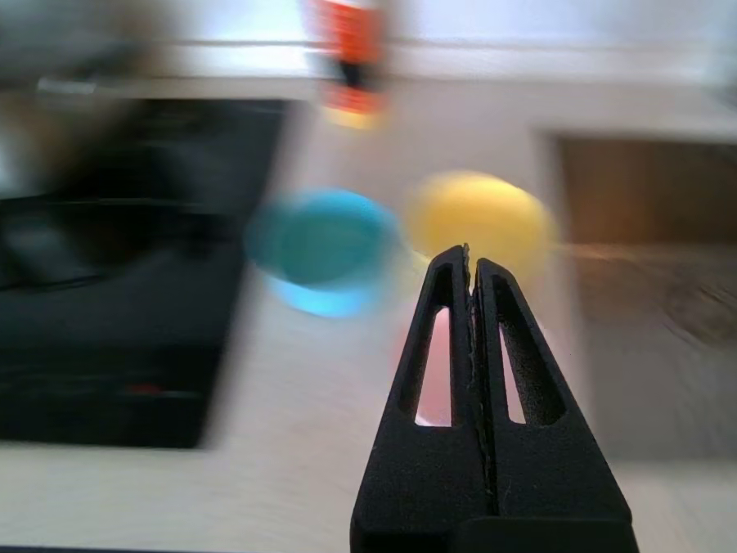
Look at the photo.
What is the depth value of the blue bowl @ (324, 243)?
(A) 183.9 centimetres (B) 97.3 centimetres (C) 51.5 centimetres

(C) 51.5 centimetres

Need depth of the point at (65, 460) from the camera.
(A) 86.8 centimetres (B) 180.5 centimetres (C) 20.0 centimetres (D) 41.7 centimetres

(D) 41.7 centimetres

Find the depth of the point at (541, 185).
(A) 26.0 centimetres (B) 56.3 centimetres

(B) 56.3 centimetres

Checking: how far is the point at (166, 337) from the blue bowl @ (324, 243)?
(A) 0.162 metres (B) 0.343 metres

(A) 0.162 metres

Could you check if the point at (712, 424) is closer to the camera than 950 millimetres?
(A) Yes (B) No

(A) Yes

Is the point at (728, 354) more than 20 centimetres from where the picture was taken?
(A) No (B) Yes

(B) Yes

